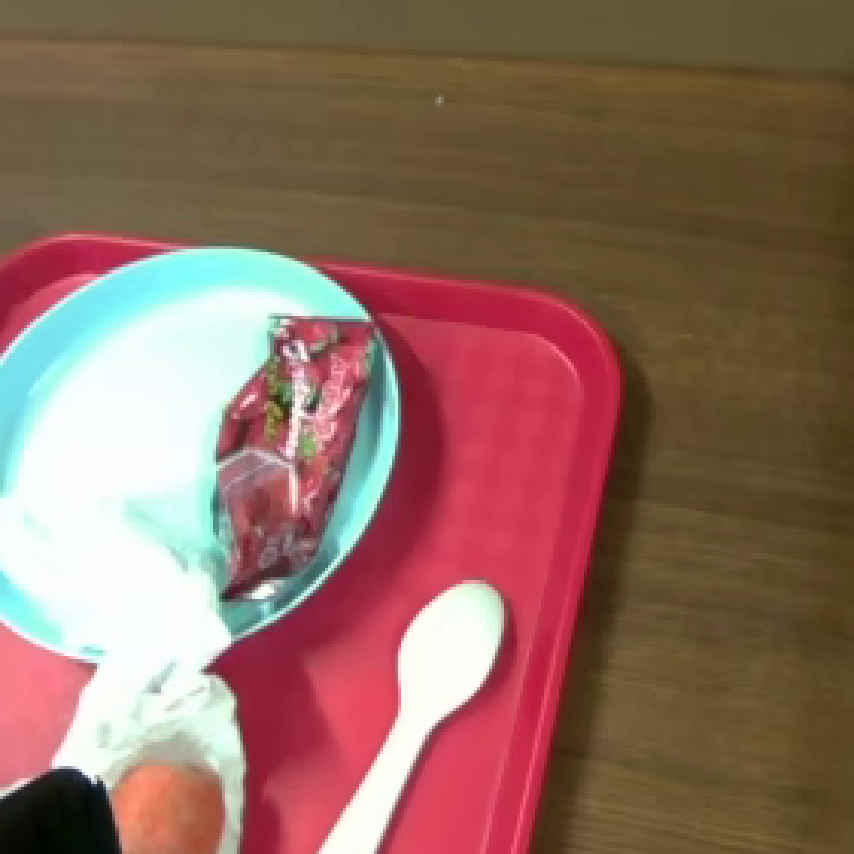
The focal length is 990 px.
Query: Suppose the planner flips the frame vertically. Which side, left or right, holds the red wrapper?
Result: left
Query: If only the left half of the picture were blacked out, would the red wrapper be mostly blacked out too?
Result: yes
